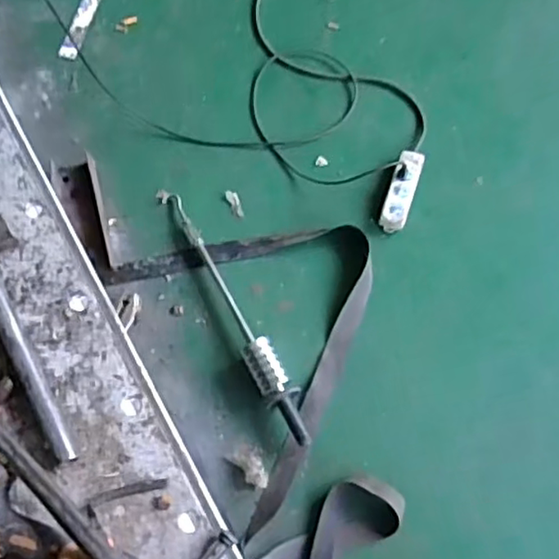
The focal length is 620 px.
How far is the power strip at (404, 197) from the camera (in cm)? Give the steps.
Edge pixels: (413, 151), (388, 233)
Physical size ≈ 18.3 cm
Apparent size = √((413 - 388)² + (233 - 151)²) = 86 px
Depth = focal length · physical size / apparent size = 620 · 18.3 / 86 = 131.9 cm
